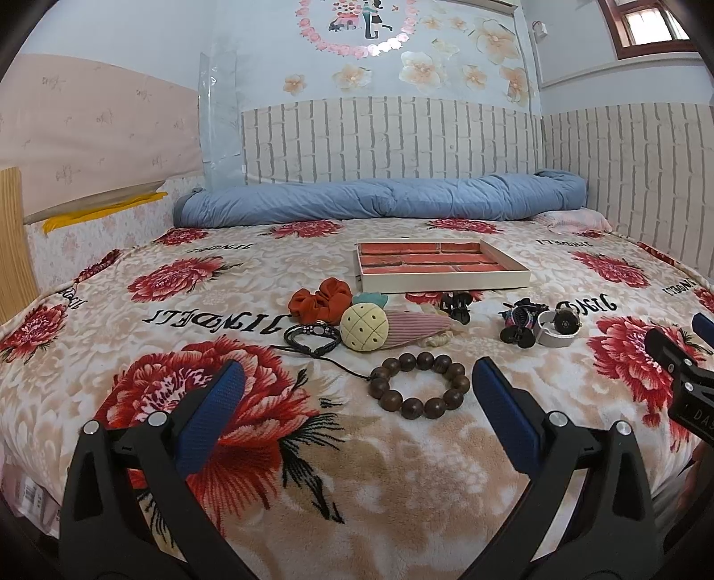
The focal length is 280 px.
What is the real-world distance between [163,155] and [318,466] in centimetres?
136.2

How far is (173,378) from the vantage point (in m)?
0.24

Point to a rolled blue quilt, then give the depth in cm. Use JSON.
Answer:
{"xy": [383, 200], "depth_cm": 105.5}

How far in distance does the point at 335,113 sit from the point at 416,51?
612mm

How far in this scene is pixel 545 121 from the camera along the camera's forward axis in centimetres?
118.0

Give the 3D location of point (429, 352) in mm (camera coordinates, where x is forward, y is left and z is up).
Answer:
(302, -83, -78)

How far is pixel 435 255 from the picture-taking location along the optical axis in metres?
0.63

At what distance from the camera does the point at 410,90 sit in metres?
1.22

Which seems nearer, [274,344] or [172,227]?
[274,344]

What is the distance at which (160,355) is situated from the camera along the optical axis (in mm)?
282

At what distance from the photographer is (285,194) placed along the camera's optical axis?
108.2 cm

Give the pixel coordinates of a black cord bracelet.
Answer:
(312, 335)

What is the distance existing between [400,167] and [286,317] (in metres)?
1.26

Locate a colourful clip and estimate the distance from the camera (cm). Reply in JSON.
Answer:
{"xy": [517, 321], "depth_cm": 30.3}

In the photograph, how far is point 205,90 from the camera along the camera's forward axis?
3.681ft

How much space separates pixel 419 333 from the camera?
0.31 meters

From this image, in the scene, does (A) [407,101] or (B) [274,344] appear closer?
(B) [274,344]

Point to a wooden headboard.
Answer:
(14,236)

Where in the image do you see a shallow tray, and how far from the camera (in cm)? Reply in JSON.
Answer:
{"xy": [446, 280], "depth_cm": 45.0}

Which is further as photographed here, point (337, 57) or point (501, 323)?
point (337, 57)

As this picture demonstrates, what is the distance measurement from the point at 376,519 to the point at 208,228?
1.27 meters

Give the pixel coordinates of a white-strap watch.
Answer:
[557, 329]

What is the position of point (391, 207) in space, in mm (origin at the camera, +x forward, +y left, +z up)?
(1057, -134, 302)
